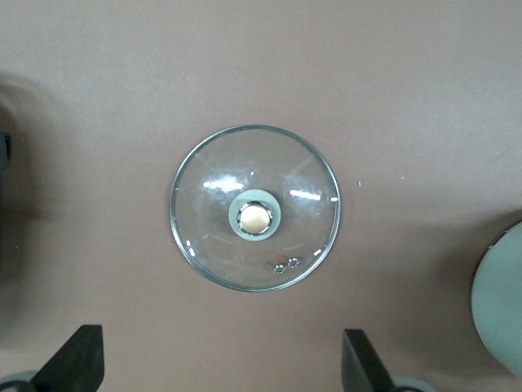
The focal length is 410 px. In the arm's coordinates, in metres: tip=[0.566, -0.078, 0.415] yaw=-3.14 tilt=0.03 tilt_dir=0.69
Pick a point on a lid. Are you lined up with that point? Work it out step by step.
Lid: pixel (256, 202)
Where the gripper would land: (248, 215)
Gap right in the image ≈ 0.012 m
Gap up in the image ≈ 0.016 m
Image right, in the arm's axes = (cos(yaw), sin(yaw)) = (cos(-3.14), sin(-3.14)) = (-1.000, -0.002)
Image up, in the arm's axes = (-sin(yaw), cos(yaw)) = (0.002, -1.000)
Move = gap right * image right + gap up * image up = 0.012 * (-1.000, -0.002) + 0.016 * (0.002, -1.000) = (-0.012, -0.016) m
Target = tip + move = (0.566, -0.078) + (-0.012, -0.016) = (0.554, -0.094) m
Distance to move = sqrt((-0.012)^2 + (-0.016)^2) = 0.02000 m
Lined up (within 0.02 m)? 0.02000 >= 0.02, so no
